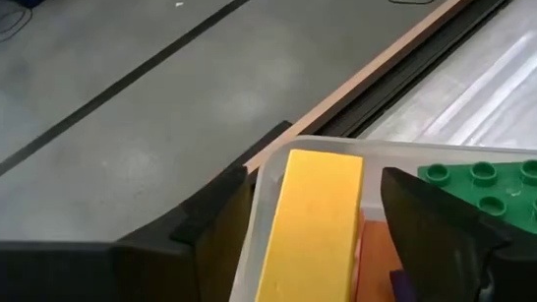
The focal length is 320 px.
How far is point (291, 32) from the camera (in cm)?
147.3
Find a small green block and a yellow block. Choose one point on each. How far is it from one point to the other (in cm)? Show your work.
Small green block: pixel (531, 192), depth ≈ 11.1 cm
Yellow block: pixel (310, 254), depth ≈ 10.6 cm
Difference across the image ≈ 8.1 cm
Depth difference = 11.1 - 10.6 = 0.5 cm
Distance = √(difference across the image² + depth difference²) = √(8.1² + 0.5²) = 8.1 cm
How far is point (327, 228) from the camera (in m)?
0.110
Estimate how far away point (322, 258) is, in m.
0.105
